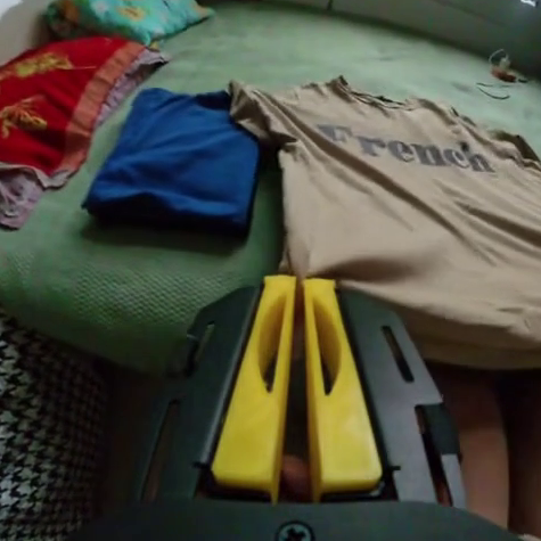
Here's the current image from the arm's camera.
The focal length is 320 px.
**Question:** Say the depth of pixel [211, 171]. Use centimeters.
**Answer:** Pixel [211, 171] sits about 51.8cm away.

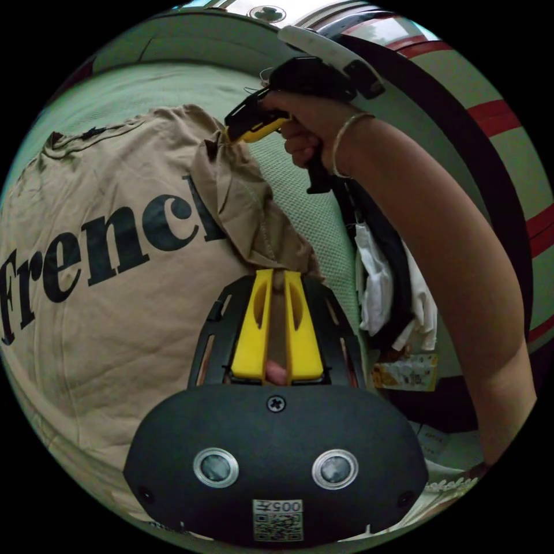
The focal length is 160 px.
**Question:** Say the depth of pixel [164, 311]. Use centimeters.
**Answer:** Pixel [164, 311] sits about 13.6cm away.

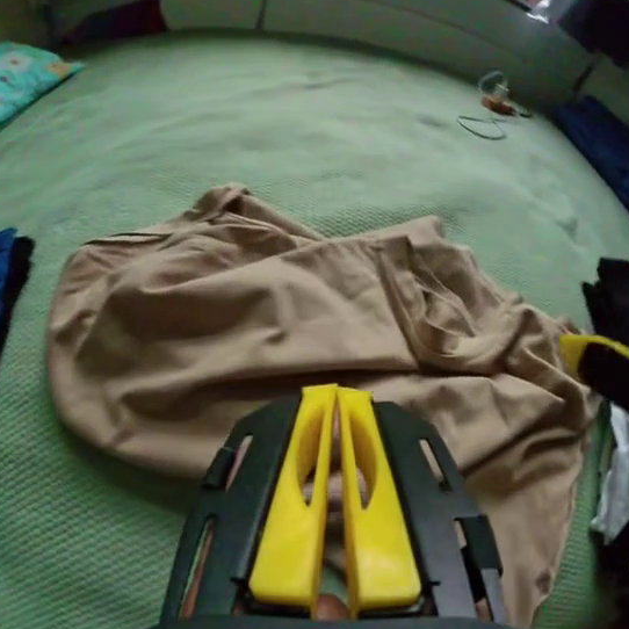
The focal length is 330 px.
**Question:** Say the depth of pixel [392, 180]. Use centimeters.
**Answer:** Pixel [392, 180] sits about 51.6cm away.

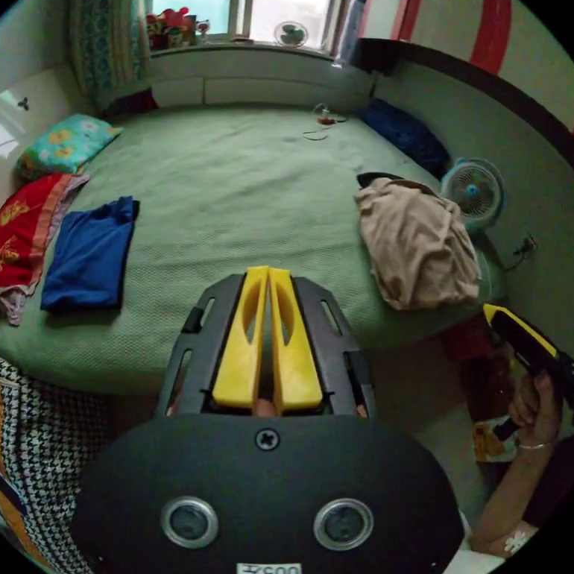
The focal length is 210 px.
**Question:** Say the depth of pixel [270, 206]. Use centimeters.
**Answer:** Pixel [270, 206] sits about 64.4cm away.

